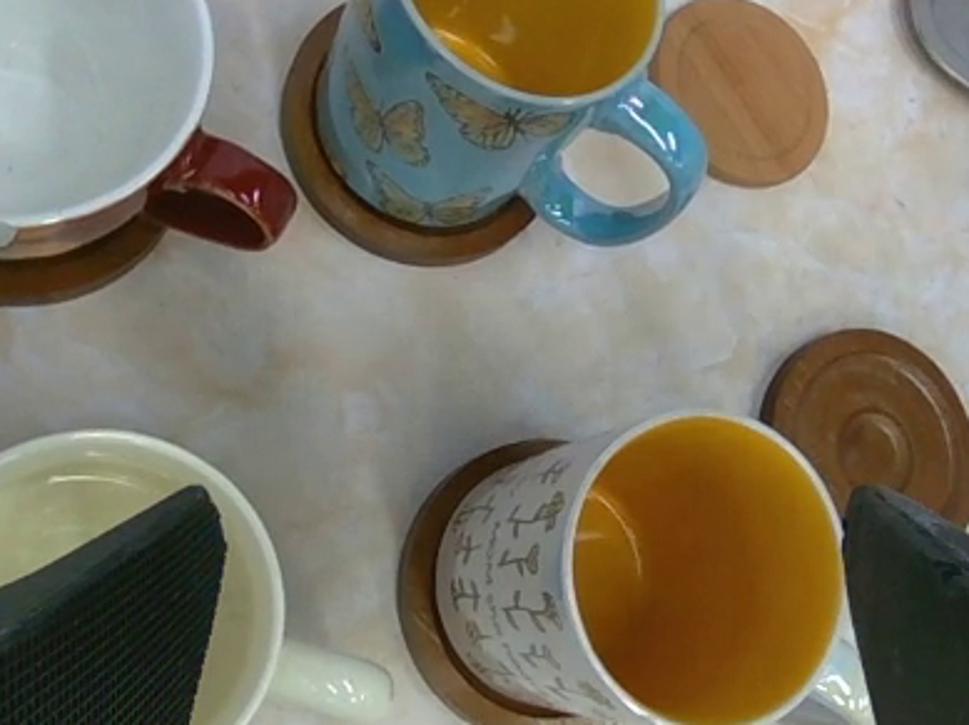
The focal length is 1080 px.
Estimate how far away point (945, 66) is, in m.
0.528
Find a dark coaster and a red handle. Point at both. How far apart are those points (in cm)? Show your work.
Dark coaster: pixel (509, 718), depth ~ 37.9 cm
Red handle: pixel (222, 200), depth ~ 30.7 cm
Gap across the image ~ 18.9 cm
Depth gap = 37.9 - 30.7 = 7.2 cm
Straight-line distance = sqrt(gap across the image**2 + depth gap**2) = sqrt(18.9**2 + 7.2**2) = 20.2 cm
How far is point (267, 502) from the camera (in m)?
0.371
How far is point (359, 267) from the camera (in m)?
0.400
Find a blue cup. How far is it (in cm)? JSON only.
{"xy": [501, 16], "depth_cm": 36.5}
